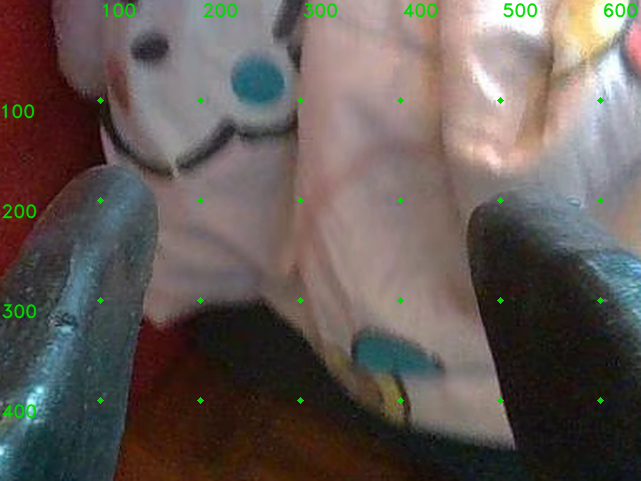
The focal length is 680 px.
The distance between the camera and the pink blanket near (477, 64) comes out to 0.30m.
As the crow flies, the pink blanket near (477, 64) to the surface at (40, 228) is 0.25m.
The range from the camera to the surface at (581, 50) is 0.29m.
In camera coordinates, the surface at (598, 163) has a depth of 0.30m.
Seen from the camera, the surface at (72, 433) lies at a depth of 0.06m.
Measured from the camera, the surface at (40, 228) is 0.08m away.
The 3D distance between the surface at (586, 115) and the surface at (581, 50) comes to 0.03m.
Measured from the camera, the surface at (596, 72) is 0.28m away.
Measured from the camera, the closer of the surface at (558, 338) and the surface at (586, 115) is the surface at (558, 338).
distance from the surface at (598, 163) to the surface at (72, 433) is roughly 0.28m
